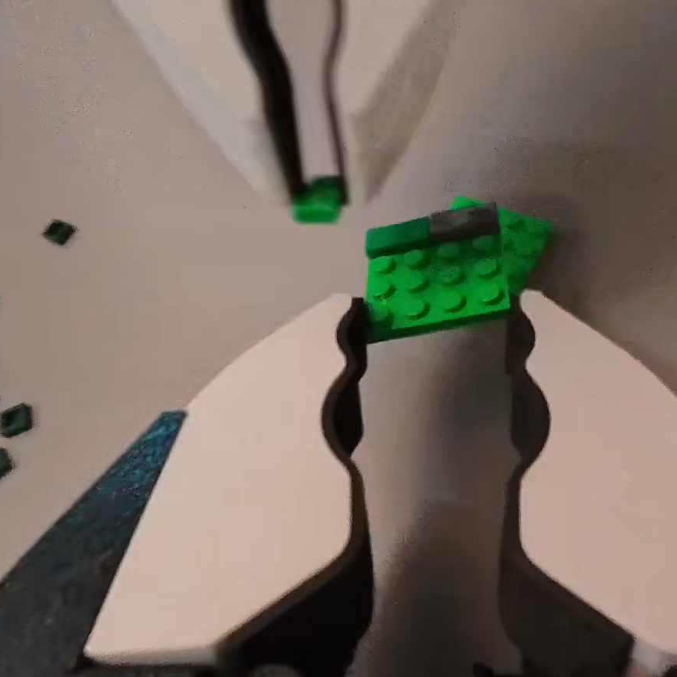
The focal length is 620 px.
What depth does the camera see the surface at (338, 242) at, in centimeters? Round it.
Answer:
roughly 20 cm
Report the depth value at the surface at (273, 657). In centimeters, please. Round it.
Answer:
roughly 7 cm
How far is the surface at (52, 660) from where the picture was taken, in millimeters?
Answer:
roughly 66 mm
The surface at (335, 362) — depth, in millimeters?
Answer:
roughly 105 mm
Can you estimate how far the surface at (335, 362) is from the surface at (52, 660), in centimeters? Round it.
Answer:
roughly 6 cm
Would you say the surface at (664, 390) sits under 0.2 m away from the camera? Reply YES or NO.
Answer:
YES
